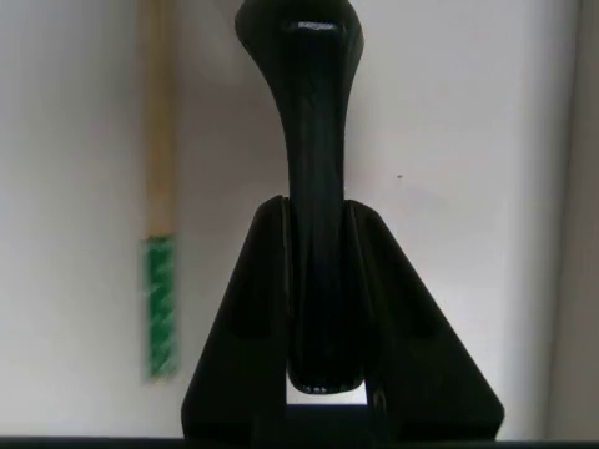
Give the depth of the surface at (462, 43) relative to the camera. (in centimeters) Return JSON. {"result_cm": 22.6}
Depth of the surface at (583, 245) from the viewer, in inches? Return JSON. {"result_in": 8.3}
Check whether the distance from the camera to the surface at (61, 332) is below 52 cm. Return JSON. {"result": true}
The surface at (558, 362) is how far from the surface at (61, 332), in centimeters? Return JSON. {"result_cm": 27.2}
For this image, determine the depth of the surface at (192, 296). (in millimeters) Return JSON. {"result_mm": 220}
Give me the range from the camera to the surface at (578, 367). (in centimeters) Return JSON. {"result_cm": 21.4}
